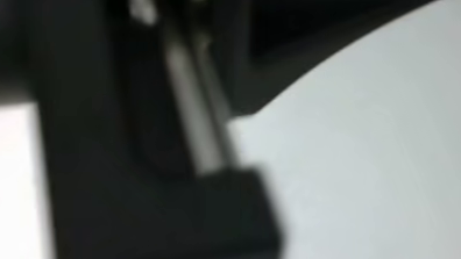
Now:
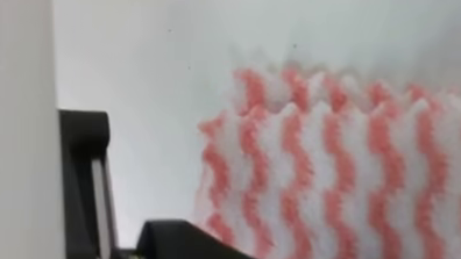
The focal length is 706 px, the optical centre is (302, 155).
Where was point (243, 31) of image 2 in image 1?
out of view
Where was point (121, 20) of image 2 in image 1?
out of view
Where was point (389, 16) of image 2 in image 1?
out of view
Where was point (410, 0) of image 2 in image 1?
out of view
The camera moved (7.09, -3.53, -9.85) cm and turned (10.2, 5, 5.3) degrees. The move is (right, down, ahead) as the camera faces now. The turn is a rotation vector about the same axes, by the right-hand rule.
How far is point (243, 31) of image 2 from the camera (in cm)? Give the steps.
In image 1: out of view, so can't triangulate
Depth by eye: about 24.7 cm
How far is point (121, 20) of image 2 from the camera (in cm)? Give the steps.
In image 1: out of view, so can't triangulate
Depth by eye: about 27.5 cm
